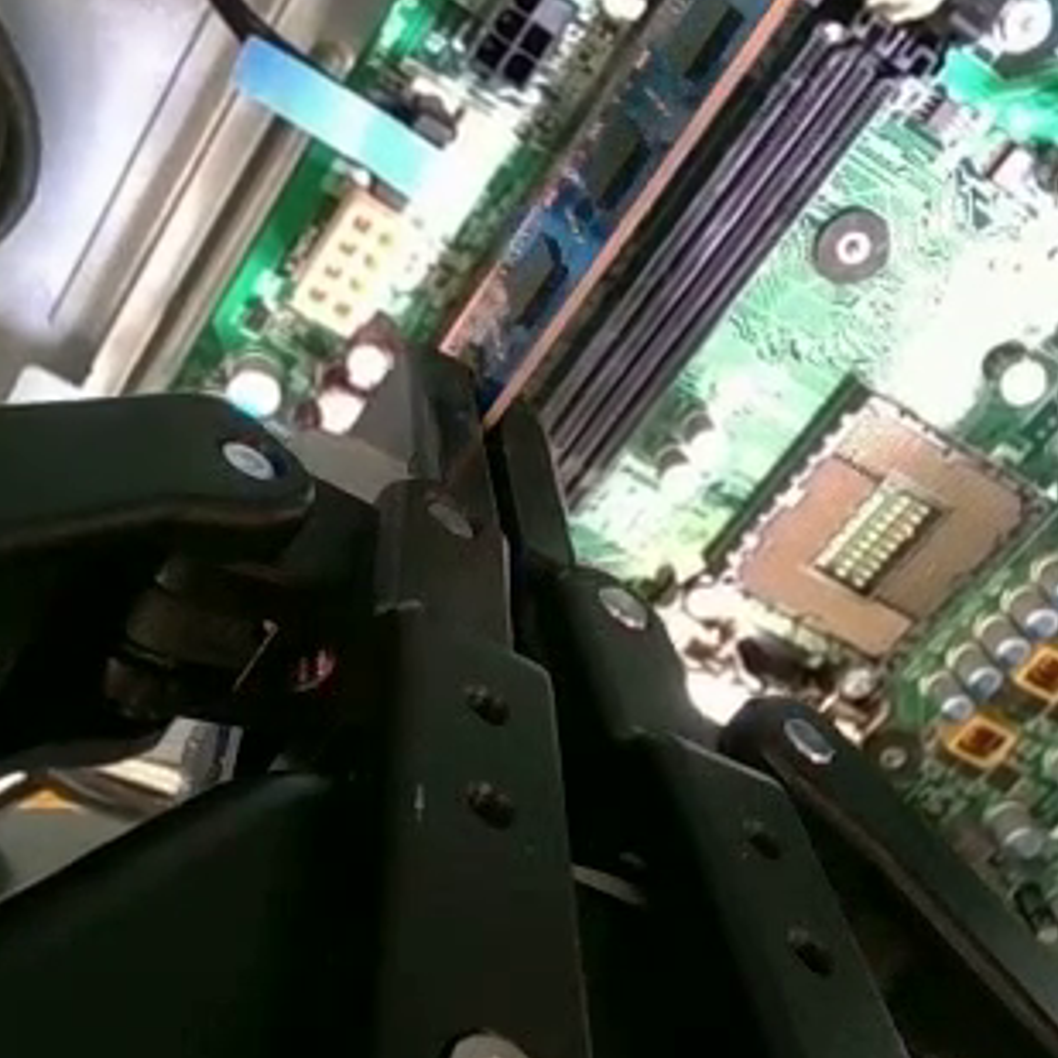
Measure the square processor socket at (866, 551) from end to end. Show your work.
Real size ≈ 3.9 cm
Endpoints: (809, 623), (950, 446)
Size in the image = sqrt((950 - 809)^2 + (623 - 446)^2) = 226 px
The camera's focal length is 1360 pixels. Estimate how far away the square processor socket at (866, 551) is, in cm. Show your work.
Distance = focal length * real size / size in the image = 1360 * 3.9 / 226 = 23.5 cm
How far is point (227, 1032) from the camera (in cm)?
6.8
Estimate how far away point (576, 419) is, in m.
0.218
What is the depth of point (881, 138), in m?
0.203
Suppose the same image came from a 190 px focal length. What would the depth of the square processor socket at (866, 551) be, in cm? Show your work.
Distance = focal length * real size / size in the image = 190 * 3.9 / 226 = 3.3 cm
